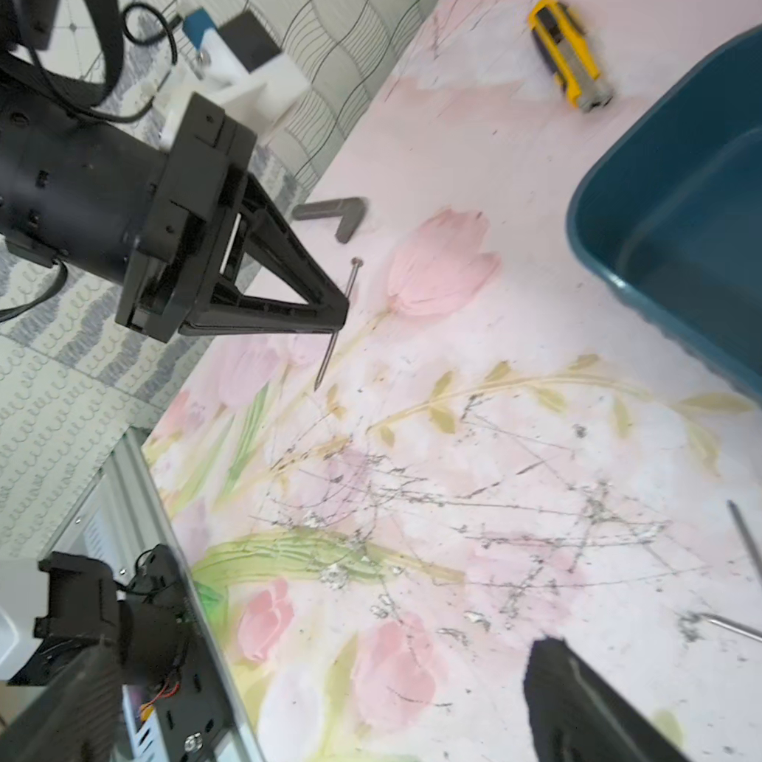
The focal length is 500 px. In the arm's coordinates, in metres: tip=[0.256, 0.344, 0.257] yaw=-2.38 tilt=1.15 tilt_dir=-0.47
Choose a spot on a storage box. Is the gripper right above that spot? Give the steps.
Storage box: at (688, 177)
Going straight down, the gripper lands at: (596, 713)
Offset right in the picture ≈ 0.135 m
Offset up in the picture ≈ 0.273 m
Picture right, in the arm's axes = (cos(yaw), sin(yaw)) = (cos(-2.38), sin(-2.38)) = (-0.724, -0.690)
Picture up, in the arm's axes = (-sin(yaw), cos(yaw)) = (0.690, -0.724)
Move = offset right × picture right + offset up × picture up = 0.135 × (-0.724, -0.690) + 0.273 × (0.690, -0.724) = (0.091, -0.291) m
Target = tip + move = (0.256, 0.344) + (0.091, -0.291) = (0.347, 0.053) m
Length of the move = √(0.091² + (-0.291)²) = 0.305 m
Lined up (within 0.02 m)? 0.305 ≥ 0.02, so no
